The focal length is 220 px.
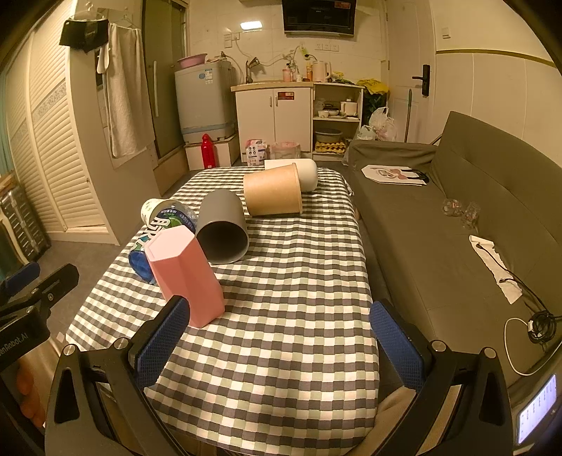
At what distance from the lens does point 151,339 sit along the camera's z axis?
66mm

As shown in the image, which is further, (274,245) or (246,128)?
(246,128)

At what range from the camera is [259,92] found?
1655 millimetres

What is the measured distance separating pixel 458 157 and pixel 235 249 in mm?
1102

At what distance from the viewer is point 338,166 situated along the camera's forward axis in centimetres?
191.8

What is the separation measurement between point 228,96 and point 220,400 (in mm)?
2217

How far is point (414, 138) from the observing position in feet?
4.446

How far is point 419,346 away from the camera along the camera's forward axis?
6.1cm

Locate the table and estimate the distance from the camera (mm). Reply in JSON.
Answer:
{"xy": [281, 350], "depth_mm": 186}

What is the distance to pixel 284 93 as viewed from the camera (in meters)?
1.650

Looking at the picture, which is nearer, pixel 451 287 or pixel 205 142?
pixel 451 287

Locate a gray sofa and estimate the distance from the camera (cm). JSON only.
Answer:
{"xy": [456, 218], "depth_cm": 69.9}

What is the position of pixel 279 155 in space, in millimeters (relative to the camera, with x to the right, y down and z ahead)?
(-12, -683, 1771)

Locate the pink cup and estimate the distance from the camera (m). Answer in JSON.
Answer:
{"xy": [184, 275], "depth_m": 0.173}

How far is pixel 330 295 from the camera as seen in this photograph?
23.3 cm

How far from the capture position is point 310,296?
23.5 cm

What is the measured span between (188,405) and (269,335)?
11.0 cm

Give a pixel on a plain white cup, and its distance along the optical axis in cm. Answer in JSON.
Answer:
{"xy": [305, 173], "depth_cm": 39.8}

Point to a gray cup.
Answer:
[222, 228]

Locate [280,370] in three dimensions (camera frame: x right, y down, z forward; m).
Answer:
(0.000, 0.122, 0.170)

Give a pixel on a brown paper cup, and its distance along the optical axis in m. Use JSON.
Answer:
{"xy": [274, 195], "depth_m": 0.328}

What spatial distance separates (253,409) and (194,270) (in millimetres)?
134

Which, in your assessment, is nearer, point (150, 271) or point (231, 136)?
point (150, 271)
